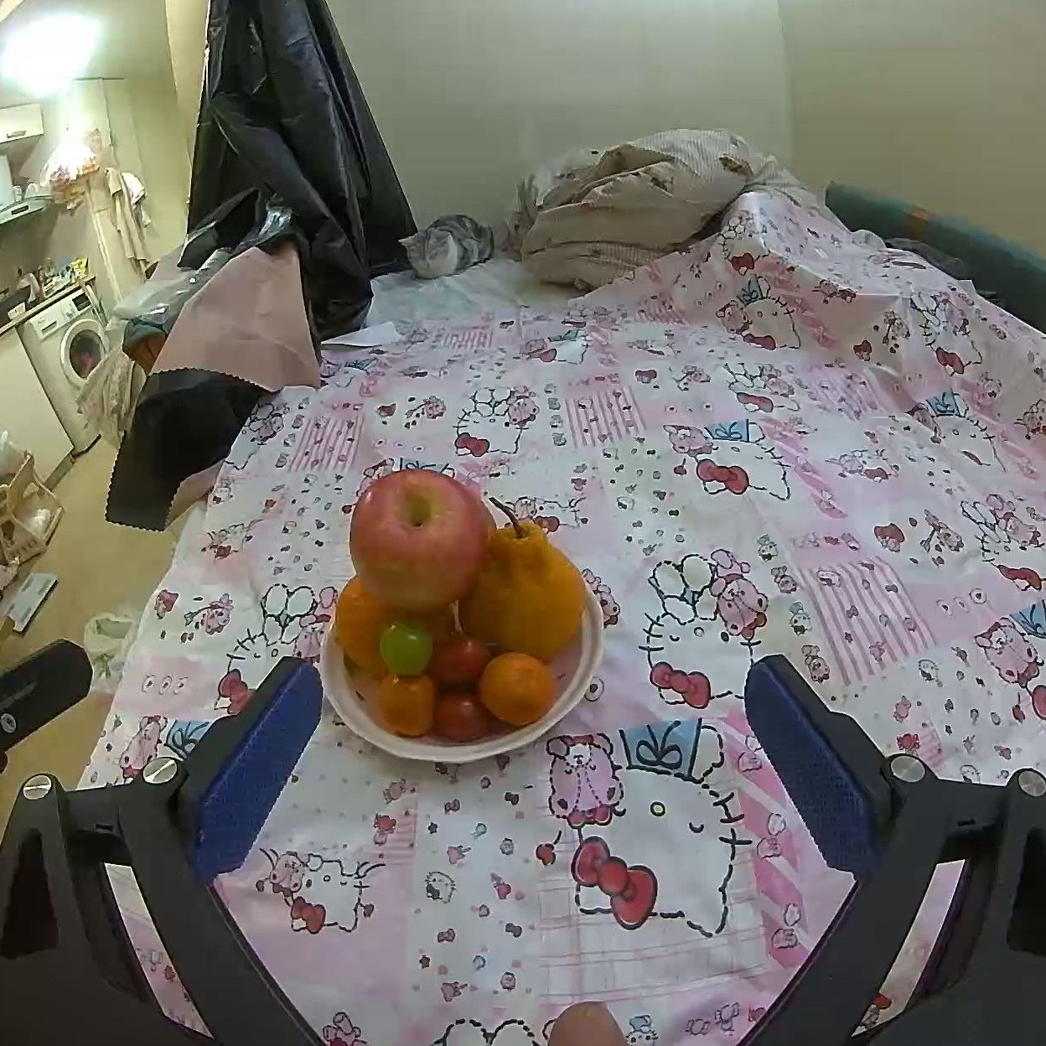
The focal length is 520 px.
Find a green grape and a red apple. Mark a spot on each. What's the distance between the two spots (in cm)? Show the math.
Green grape: at (406, 646), depth ~ 29.0 cm
Red apple: at (420, 540), depth ~ 27.2 cm
Gap across the image ~ 6.5 cm
Depth gap = 29.0 - 27.2 = 1.8 cm
Total distance = sqrt(gap across the image**2 + depth gap**2) = sqrt(6.5**2 + 1.8**2) = 6.7 cm
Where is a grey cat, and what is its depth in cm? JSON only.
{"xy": [449, 246], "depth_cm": 121.0}
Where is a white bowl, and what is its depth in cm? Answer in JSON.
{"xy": [582, 678], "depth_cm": 31.5}
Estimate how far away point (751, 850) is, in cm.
22.0
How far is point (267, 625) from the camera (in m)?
0.39
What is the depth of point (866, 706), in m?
0.27
